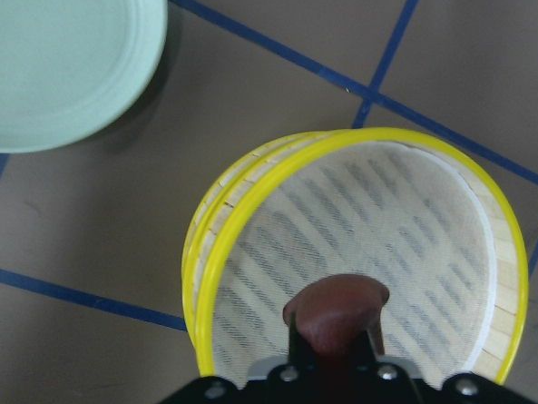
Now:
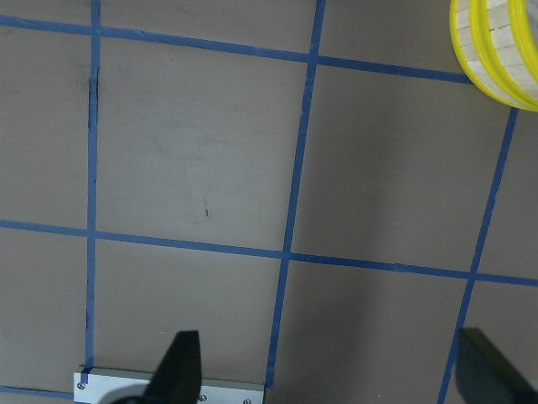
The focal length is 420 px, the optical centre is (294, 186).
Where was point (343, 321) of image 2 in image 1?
out of view
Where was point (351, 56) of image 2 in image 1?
[29, 271]
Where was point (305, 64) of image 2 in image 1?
out of view
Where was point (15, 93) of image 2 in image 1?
out of view
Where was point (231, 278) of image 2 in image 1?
out of view
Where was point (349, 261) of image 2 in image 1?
out of view
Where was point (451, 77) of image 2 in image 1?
[176, 323]
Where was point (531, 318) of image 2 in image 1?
out of view
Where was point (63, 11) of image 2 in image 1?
out of view
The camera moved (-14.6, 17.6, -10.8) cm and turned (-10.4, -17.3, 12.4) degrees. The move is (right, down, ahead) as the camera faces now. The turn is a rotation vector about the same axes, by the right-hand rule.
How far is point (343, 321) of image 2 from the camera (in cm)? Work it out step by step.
Same point in image 1: out of view, so can't triangulate
Depth ~ 54.5 cm
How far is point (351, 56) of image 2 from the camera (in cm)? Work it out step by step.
Same point in image 1: (29, 271)
Lens distortion: small
Without the rotation = (29, 271) rotated by (10.4, 17.3, -12.4) degrees = (198, 223)
Shift in y = 223 - 56 = 167 px
Pixels from centre = 223 - 186 = 37 px
Depth = (focal length * move down - pixels from centre * move ahead) / shift = (420 * 17.6 - 37 * (-10.8)) / 167 = (7392 - (-399.6)) / 167 = 7791.6 / 167 = 46.7 cm
